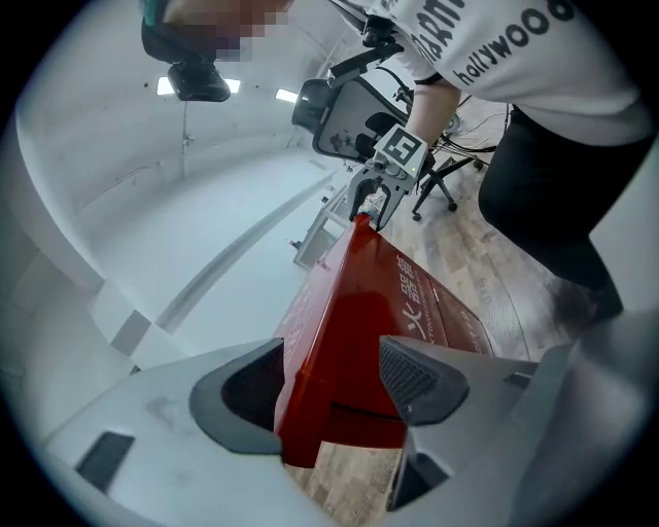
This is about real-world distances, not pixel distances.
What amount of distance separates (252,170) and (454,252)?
344.3 cm

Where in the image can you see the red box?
(360, 297)

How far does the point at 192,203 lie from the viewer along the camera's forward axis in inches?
65.05

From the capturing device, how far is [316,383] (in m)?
0.08

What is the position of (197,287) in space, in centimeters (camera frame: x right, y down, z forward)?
(-147.6, 27.1, 137.1)

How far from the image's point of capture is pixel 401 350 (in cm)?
7.3

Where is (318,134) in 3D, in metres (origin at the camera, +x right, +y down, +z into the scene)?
(-0.085, -0.756, 0.763)

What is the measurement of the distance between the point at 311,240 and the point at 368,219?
1.60 metres

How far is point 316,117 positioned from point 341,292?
0.97 metres

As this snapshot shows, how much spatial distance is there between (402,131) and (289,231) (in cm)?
241.7

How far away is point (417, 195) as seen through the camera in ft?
4.75

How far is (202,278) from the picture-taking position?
1429 mm

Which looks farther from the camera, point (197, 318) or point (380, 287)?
point (197, 318)

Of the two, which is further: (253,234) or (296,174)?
(296,174)

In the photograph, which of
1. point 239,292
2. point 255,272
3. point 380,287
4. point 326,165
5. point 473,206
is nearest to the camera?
point 380,287

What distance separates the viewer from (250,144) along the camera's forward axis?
2.67 m

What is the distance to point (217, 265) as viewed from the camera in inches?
63.33

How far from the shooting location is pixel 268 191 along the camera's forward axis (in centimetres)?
250.3
